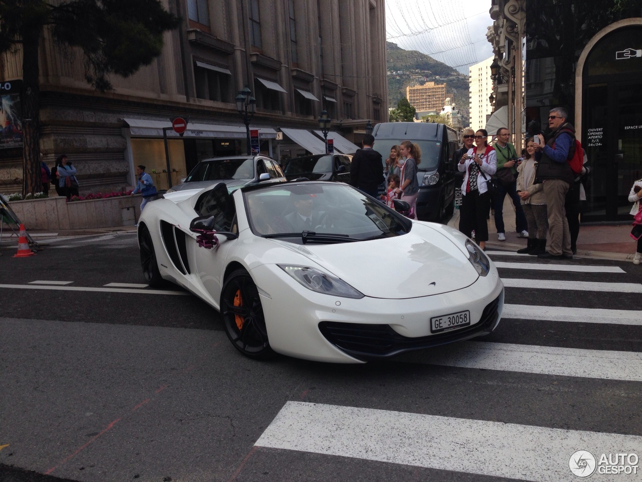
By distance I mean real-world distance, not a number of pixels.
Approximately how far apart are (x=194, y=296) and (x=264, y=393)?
120 inches

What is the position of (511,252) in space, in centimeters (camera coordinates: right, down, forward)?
(300, 19, 886)

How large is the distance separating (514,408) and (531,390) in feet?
1.01

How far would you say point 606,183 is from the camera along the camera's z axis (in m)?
11.2

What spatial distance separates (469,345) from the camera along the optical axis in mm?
4473

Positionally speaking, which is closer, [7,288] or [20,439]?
[20,439]

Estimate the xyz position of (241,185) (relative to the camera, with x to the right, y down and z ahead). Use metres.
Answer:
(-1.71, -1.20, 12.08)

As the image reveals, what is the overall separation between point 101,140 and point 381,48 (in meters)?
57.1

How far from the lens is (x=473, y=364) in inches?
161

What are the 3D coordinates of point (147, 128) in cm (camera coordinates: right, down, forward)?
(-704, -456, 2280)

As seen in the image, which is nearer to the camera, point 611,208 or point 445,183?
point 611,208

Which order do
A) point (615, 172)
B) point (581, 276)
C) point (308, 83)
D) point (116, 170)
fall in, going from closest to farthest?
point (581, 276) → point (615, 172) → point (116, 170) → point (308, 83)

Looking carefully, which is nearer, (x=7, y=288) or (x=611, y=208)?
(x=7, y=288)

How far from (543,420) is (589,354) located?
4.29 ft

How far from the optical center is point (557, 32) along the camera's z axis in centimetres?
1138

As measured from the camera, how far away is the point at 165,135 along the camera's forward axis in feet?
61.3

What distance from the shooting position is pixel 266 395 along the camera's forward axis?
12.2 ft

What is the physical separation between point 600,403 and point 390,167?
7.94 meters

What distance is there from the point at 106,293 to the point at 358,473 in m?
5.08

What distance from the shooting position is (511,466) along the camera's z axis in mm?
2779

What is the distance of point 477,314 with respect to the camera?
3.93m

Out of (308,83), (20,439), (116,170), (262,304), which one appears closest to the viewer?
(20,439)

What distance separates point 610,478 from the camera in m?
2.65
